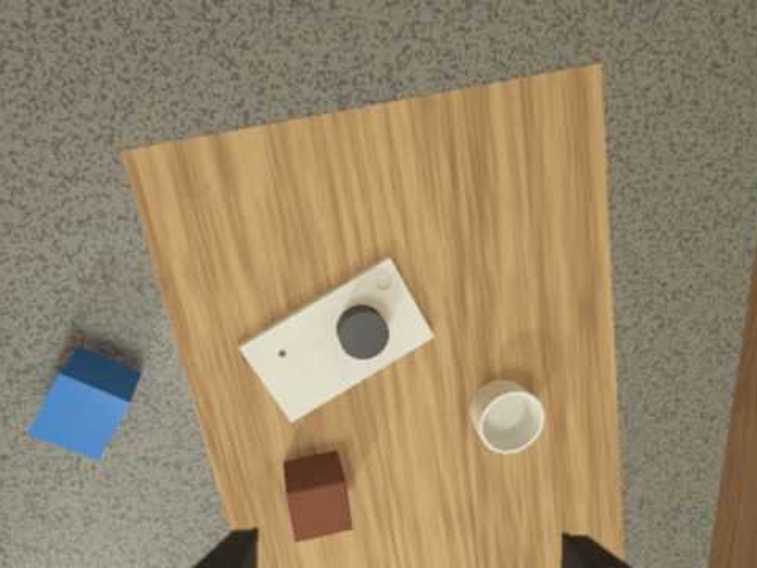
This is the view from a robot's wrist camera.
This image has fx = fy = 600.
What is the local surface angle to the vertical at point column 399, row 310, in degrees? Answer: 90
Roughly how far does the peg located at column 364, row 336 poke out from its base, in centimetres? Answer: 1.6
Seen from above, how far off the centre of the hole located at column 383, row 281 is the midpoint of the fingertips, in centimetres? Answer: 5.6
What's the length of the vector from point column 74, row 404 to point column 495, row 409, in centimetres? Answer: 28.3
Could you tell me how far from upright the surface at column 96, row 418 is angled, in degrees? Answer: 90
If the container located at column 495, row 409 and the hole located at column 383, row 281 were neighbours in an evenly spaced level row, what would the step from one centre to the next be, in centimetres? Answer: 13.7
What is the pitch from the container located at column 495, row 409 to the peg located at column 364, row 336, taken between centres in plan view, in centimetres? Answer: 12.8
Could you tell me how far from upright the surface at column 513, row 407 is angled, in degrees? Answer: 90
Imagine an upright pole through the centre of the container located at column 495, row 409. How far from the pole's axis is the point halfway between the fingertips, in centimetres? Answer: 18.8
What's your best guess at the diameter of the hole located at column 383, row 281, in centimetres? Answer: 1.1
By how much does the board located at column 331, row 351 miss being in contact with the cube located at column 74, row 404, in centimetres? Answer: 6.5
